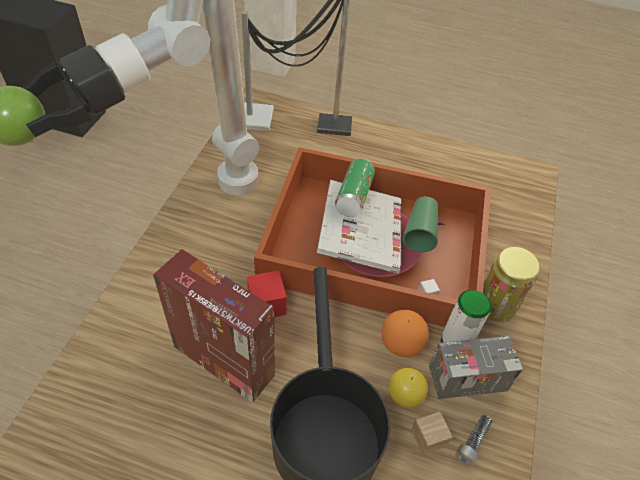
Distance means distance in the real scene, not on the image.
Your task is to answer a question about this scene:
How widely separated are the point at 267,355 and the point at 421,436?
0.263 m

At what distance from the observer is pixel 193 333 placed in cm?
86.4

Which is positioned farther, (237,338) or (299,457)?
(299,457)

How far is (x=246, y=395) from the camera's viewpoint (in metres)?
0.908

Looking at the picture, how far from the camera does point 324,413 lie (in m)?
0.906

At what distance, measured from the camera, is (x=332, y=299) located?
104.4 cm

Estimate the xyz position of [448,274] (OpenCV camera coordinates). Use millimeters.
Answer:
(246, 66, 1093)

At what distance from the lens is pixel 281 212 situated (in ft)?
3.625

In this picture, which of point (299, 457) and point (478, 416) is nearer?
point (299, 457)

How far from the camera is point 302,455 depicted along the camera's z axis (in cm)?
86.3

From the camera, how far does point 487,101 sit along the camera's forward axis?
258.6 cm

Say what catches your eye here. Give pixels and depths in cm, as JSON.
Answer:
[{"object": "bolt", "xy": [473, 442], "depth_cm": 86.9}, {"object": "can", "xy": [467, 317], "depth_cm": 89.0}]

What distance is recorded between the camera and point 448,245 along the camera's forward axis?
3.735ft

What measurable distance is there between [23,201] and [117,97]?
4.817ft

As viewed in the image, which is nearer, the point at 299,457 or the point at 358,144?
the point at 299,457

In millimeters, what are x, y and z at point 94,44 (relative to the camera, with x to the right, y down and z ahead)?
(-1064, -922, 2694)

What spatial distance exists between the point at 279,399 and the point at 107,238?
1350 mm

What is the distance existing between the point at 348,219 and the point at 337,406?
1.133 ft
